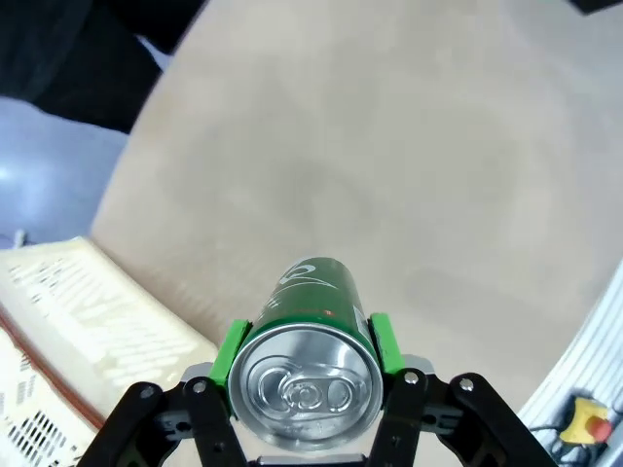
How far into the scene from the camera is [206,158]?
0.38m

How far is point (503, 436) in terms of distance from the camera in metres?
0.07

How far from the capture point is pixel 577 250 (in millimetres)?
327

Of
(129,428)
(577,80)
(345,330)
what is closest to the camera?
(129,428)

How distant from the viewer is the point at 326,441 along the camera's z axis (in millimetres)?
111

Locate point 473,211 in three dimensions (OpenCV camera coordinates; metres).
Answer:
(0.171, -0.029, 0.343)

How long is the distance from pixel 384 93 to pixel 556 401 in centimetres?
58.6

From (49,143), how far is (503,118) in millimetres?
1875

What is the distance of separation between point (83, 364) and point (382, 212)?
31.7 centimetres

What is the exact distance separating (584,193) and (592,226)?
4.1 centimetres

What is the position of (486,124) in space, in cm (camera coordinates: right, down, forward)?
(18.8, -12.3, 33.0)

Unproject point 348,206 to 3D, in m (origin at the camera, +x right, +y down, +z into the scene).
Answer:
(0.039, -0.034, 0.361)

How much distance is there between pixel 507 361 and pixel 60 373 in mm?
450

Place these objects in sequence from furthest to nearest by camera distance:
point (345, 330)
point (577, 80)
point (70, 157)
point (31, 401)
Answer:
point (70, 157), point (31, 401), point (577, 80), point (345, 330)

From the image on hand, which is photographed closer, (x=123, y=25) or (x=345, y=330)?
(x=345, y=330)

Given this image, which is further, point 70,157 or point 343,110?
point 70,157

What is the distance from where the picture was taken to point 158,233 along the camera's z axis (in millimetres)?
396

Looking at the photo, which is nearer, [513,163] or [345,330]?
[345,330]

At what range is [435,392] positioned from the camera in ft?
0.33

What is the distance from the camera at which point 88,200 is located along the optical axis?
1369 millimetres

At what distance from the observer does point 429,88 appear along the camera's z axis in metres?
0.34

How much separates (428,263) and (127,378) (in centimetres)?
31.5

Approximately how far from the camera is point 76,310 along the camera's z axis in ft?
0.96
